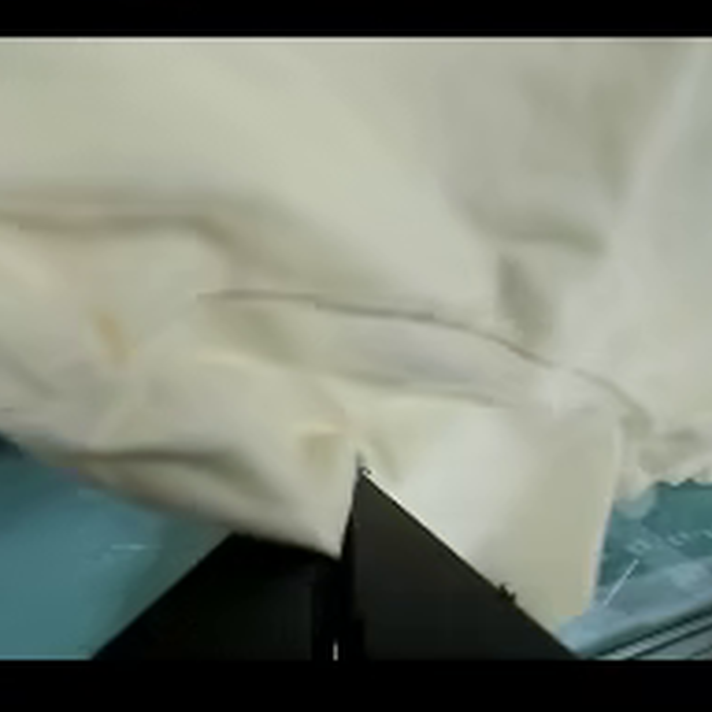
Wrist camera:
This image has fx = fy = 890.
Can you tell how far the surface at [57, 543] is from the camera, in cm? No need to be exact.
15 centimeters.
Can you tell how far the surface at [602, 632] is from the camera, in cm? No need to be exact.
37 centimeters.
Can you tell how far the surface at [621, 554] is from the camera, in cm? No need to be exact.
33 centimeters.
Can you tell how far the surface at [658, 628] is from the camera, in cm? No need to be exact.
42 centimeters.
Can you tell how far the surface at [20, 598] is from the camera, in cm? No need to be exact.
15 centimeters.
